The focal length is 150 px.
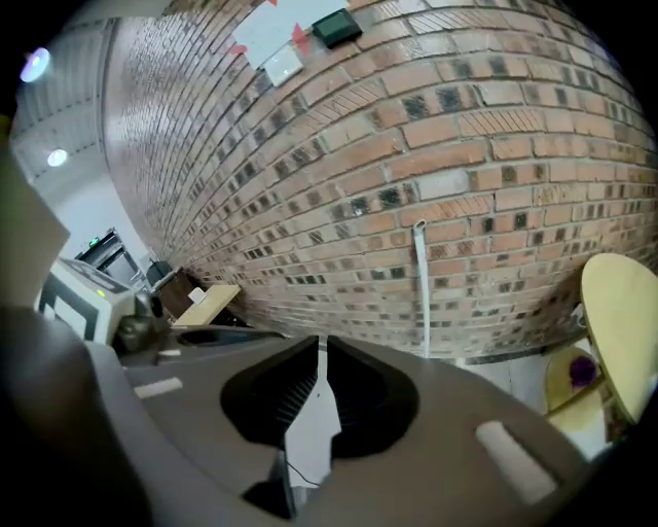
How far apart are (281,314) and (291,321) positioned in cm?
8.6

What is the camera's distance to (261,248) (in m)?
0.650

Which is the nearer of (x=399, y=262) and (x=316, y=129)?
(x=316, y=129)

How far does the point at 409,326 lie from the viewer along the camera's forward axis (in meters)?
0.610

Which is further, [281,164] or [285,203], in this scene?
[285,203]

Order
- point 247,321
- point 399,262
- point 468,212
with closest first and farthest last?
1. point 468,212
2. point 399,262
3. point 247,321

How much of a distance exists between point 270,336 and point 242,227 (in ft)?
2.033

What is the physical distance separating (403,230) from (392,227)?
3.1 cm

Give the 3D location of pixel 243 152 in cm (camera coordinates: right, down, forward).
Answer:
(-27.4, -34.8, 40.1)

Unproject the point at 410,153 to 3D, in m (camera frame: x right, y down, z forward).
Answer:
(0.179, -0.234, 0.275)

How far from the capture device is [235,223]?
2.027ft

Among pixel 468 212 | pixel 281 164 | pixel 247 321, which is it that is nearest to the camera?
pixel 468 212

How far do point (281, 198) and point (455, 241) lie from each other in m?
0.526

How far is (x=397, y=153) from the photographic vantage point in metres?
0.286

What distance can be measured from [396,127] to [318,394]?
135.5cm

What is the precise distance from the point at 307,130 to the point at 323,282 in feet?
1.714

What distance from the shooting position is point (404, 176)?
1.015 ft

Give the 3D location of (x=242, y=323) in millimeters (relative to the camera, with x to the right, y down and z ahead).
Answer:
(-1015, 733, 1610)

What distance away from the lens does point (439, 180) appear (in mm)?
283

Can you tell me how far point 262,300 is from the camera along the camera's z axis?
0.976m

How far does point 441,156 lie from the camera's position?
9.91 inches

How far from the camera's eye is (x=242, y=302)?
1185mm

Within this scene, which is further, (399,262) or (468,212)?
(399,262)
